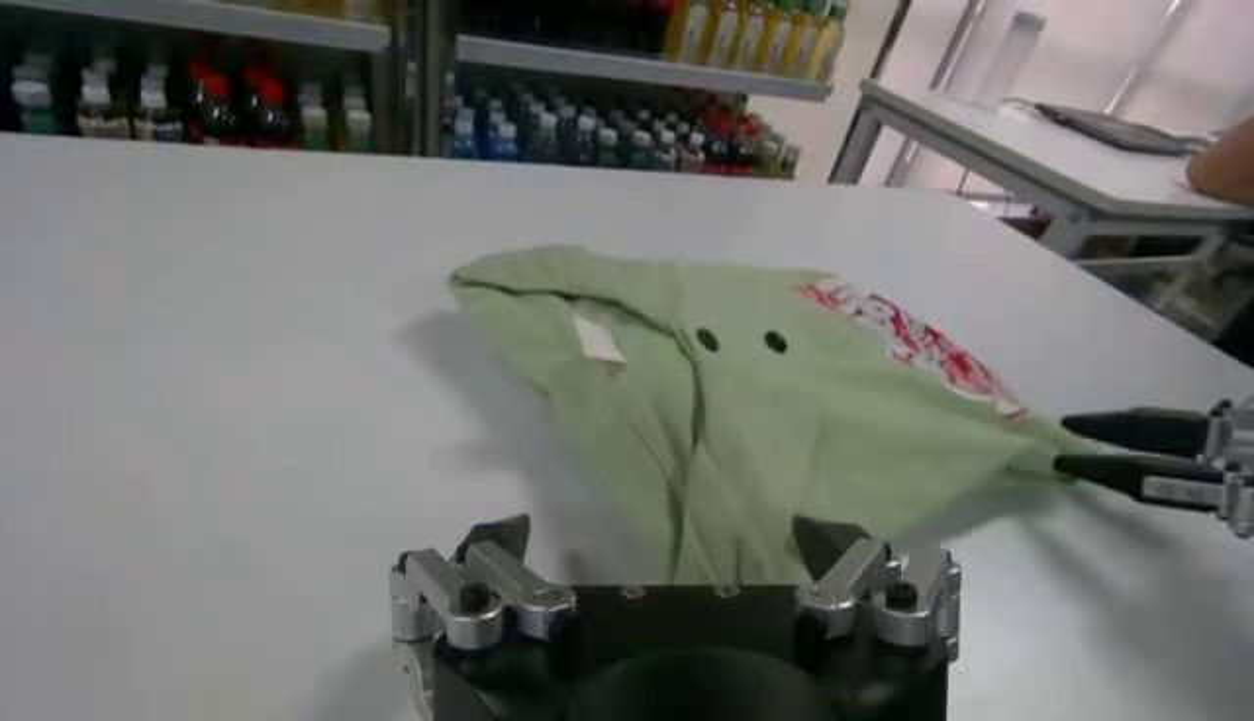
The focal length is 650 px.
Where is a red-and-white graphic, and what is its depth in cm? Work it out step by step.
Position in the image: (921, 345)
Edge pixels: (817, 284), (1025, 413)
Span in pixels = √((1025 − 817)² + (413 − 284)²) = 245 px
Physical span ≈ 14.1 cm
Distance = focal length × physical span ÷ span in pixels = 650 × 14.1 ÷ 245 = 37.4 cm
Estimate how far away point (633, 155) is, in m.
1.367
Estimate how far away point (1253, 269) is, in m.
3.017
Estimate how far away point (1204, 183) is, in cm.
117.6
